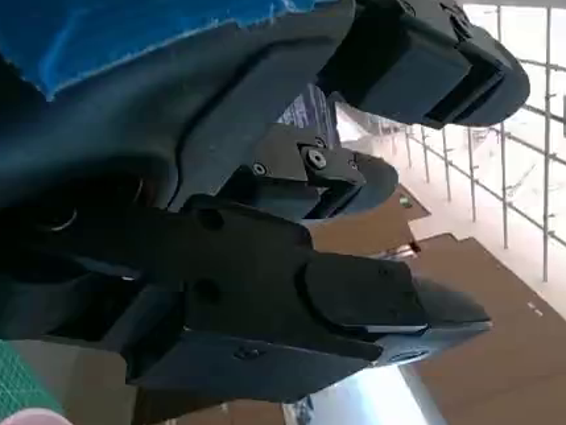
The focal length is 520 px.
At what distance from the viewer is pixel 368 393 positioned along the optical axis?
2.94 meters

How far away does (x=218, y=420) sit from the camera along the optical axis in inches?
105.33

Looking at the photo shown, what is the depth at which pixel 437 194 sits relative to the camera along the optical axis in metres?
4.63

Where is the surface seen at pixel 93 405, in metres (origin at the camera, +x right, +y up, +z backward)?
(-0.875, -0.895, -2.413)

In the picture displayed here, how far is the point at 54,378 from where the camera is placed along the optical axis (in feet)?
7.12

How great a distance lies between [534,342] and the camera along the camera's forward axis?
2.59m

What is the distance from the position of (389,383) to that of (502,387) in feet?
2.49

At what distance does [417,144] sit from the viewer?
190.91 inches

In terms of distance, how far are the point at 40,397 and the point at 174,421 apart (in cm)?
239.7

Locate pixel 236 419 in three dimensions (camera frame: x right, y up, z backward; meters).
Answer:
(-0.242, -1.080, -2.663)

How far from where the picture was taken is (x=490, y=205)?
4194 millimetres

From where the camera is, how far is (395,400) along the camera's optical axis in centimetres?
286.6

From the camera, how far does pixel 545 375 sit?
7.785 feet

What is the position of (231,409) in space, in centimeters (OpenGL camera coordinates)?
(-27.5, -105.4, -272.9)
